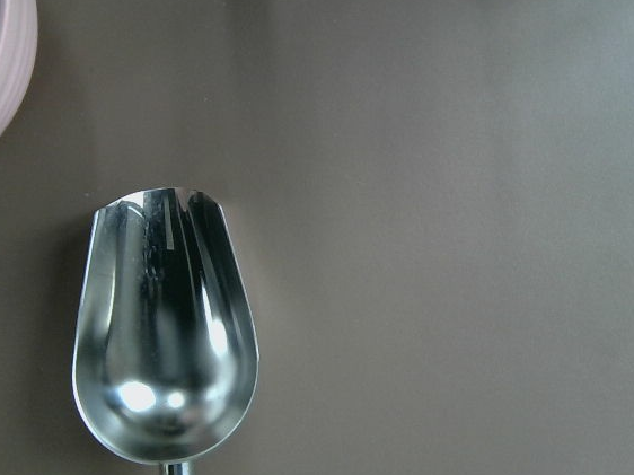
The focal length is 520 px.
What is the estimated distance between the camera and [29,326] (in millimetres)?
307

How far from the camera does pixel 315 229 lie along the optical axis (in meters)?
0.32

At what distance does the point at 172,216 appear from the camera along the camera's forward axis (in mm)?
299

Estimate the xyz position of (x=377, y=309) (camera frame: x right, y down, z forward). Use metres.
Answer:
(0.037, 0.044, 0.320)

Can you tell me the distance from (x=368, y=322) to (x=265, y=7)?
198mm

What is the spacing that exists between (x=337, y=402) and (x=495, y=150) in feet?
0.60

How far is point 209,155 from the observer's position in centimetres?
30.8

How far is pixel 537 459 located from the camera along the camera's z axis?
331 mm

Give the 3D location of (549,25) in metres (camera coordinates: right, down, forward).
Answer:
(0.142, -0.129, 0.317)

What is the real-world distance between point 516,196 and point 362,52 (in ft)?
0.42

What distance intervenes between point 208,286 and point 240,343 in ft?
0.12

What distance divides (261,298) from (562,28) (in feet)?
0.81

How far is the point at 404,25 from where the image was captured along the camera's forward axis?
0.31 meters

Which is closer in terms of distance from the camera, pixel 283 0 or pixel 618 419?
pixel 283 0

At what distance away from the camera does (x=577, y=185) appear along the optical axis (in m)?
0.32

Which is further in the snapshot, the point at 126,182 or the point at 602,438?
the point at 602,438

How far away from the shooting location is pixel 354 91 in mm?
312

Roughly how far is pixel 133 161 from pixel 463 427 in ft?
0.85

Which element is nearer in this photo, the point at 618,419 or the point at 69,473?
the point at 69,473

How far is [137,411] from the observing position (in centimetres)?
28.5

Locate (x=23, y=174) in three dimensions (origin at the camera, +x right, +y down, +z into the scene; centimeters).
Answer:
(-17.1, -3.7, 30.2)
